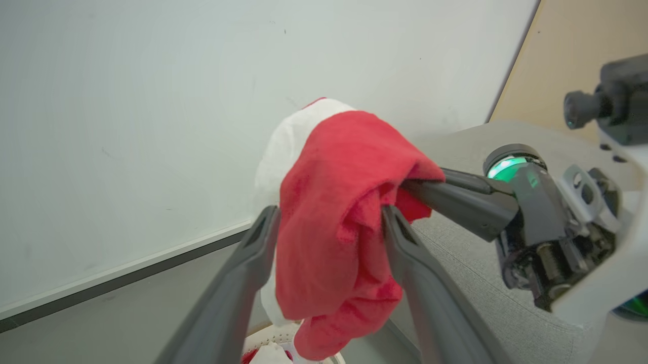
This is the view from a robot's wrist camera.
At which pixel can you see the seat, and how far away, in meters?

[471, 263], 0.41 metres

